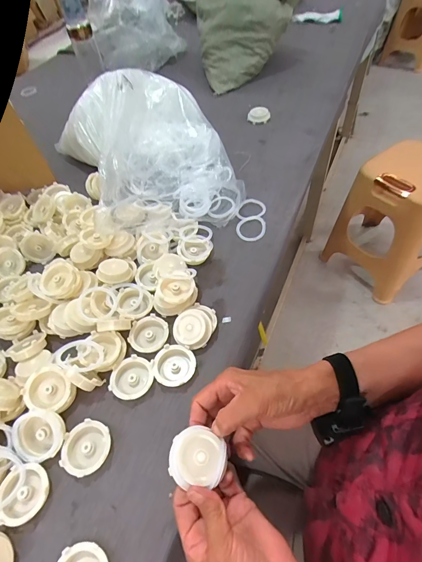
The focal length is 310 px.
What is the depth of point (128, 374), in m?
0.426
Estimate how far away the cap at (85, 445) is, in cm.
38.2
